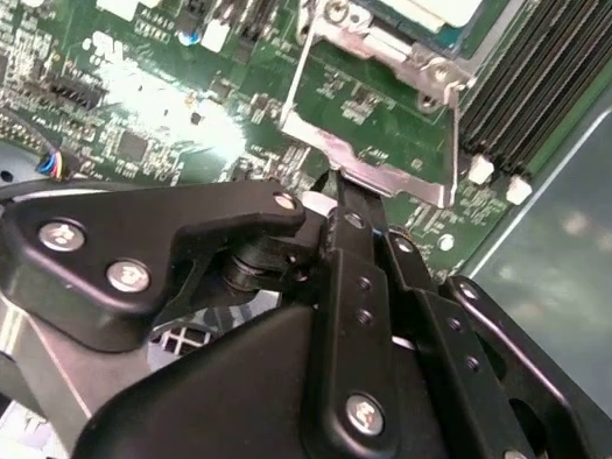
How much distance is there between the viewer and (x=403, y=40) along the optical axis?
17.0 centimetres

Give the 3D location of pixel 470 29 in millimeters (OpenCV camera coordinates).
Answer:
(62, -75, 169)

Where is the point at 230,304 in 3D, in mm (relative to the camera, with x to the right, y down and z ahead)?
(-17, 17, 107)

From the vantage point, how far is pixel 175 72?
17.9 cm

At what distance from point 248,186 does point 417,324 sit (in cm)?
5.0

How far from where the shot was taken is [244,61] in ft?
0.525

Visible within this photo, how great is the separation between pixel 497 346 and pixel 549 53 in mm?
130

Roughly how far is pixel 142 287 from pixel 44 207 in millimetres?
21

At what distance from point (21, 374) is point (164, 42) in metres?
0.137

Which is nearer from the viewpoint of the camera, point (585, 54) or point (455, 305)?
point (455, 305)

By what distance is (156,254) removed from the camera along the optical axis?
0.250 feet

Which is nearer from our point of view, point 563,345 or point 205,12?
point 205,12

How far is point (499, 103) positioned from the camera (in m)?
0.185

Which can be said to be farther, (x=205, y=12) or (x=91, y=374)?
(x=205, y=12)

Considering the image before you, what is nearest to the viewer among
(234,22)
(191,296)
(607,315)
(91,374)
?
(91,374)

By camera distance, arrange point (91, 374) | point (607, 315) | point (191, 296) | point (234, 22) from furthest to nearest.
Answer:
1. point (607, 315)
2. point (234, 22)
3. point (191, 296)
4. point (91, 374)

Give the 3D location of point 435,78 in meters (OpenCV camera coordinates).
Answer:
(0.050, -0.059, 0.177)

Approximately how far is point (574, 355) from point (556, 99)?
4.26 inches

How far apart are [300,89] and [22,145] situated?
11.7 cm

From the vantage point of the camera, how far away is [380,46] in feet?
0.558

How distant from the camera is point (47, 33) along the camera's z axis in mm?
171

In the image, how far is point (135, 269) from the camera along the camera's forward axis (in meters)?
0.071

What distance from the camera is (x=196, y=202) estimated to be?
9.5 cm
